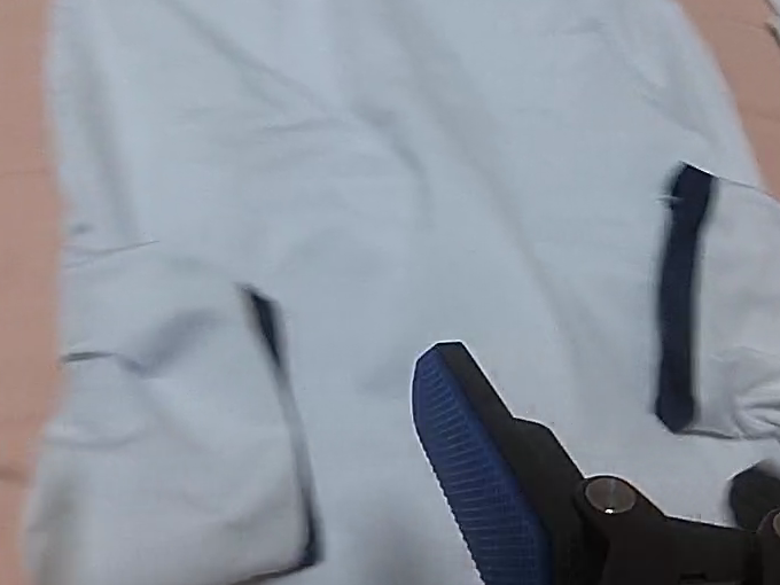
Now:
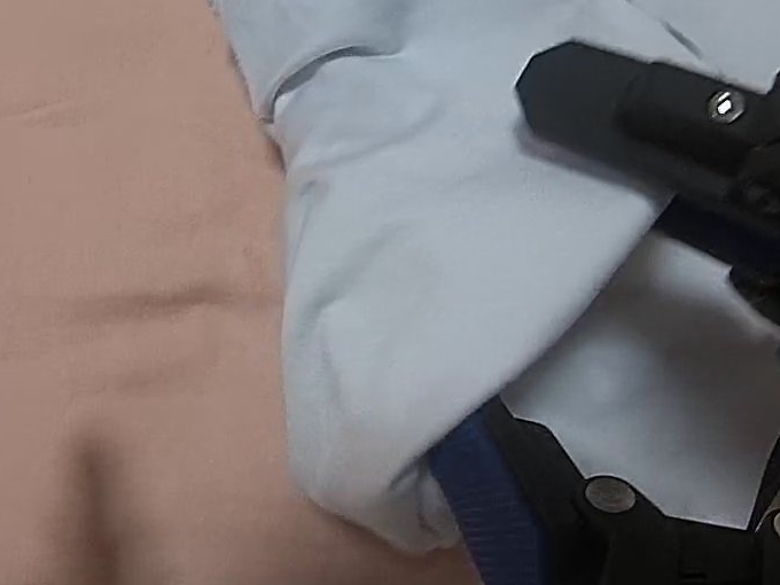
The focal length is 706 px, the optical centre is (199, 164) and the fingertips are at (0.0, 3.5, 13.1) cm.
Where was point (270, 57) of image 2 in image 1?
[72, 331]
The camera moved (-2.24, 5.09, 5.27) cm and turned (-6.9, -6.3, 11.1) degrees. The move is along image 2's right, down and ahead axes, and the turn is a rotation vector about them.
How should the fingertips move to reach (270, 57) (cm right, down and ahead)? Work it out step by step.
Match in image 1: (72, 331)
Lens distortion: small
Corrected for the turn = (72, 331) rotated by (6.9, 6.3, -11.1) degrees = (178, 255)
Disparity in y = 255 - 57 = 198 px
Pixels from centre = 255 - 164 = 91 px
Depth = (focal length × move down - pixels from centre × move ahead) / disparity = (706 × 5.09 - 91 × 5.27) / 198 = (3593.54 - 479.57) / 198 = 3113.97 / 198 = 15.7 cm
Right of the camera = (x - centre x) × depth / focal length = (270 - 199) × 15.7 / 706 = 1.6 cm
Down from the camera = (y - centre y) × depth / focal length = (57 - 164) × 15.7 / 706 = -2.4 cm
Offset = (right, down, depth) - fingertips = (1.6, -2.4, 15.7) - (0.0, 3.5, 13.1) = (1.6, -5.9, 2.6) cm
Would closing now pinch that exact spot? no
